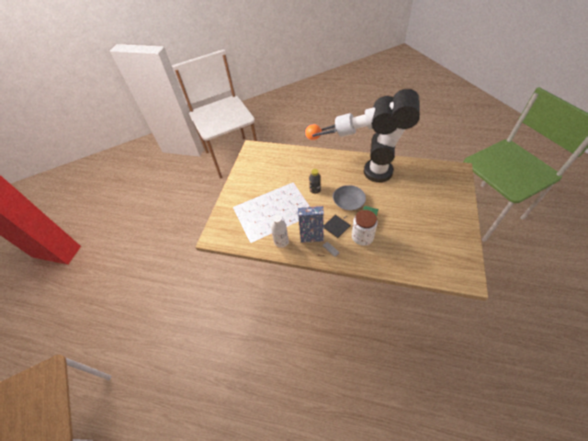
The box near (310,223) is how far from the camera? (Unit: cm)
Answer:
approx. 120 centimeters
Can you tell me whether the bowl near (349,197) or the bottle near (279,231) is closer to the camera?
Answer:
the bottle
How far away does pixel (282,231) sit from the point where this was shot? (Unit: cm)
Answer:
approx. 121 centimeters
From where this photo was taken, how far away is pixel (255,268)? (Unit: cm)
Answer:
approx. 231 centimeters
